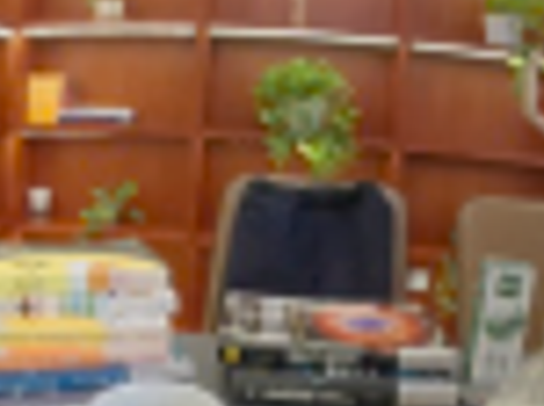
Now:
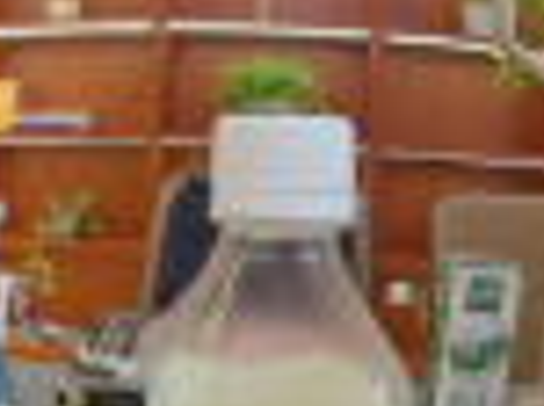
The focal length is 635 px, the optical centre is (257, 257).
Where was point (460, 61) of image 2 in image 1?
[479, 67]
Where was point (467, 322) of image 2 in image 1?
[497, 305]
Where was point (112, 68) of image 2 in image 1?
[155, 67]
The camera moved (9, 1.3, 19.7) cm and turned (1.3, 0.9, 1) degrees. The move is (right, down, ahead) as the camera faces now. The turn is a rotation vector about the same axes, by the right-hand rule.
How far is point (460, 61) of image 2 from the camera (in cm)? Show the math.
In image 1: (479, 67)
Lens distortion: too large to triangulate
Depth ≈ 238.4 cm
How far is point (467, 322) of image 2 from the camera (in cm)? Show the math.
In image 1: (497, 305)
Lens distortion: too large to triangulate
Depth ≈ 44.0 cm
